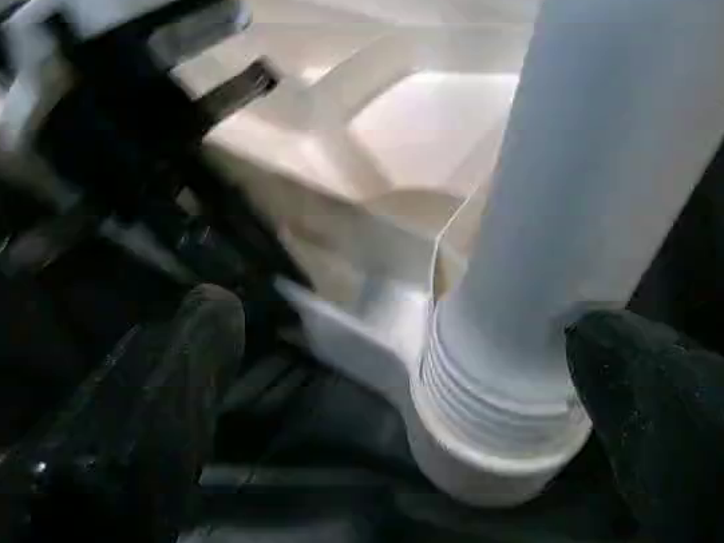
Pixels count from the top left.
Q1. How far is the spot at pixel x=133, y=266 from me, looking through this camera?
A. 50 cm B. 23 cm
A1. B

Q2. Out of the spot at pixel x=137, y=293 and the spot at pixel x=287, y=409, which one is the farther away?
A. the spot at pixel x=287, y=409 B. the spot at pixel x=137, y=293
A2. B

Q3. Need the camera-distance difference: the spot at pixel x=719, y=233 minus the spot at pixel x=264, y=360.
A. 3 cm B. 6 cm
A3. B

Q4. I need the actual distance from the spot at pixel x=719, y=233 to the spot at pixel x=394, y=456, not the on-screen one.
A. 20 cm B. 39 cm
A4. A

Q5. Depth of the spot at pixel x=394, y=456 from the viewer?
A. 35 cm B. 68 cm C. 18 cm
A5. C

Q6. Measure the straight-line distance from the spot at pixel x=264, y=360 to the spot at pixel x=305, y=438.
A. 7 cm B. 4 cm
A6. B

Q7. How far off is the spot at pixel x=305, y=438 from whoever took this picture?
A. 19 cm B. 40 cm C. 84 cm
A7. A

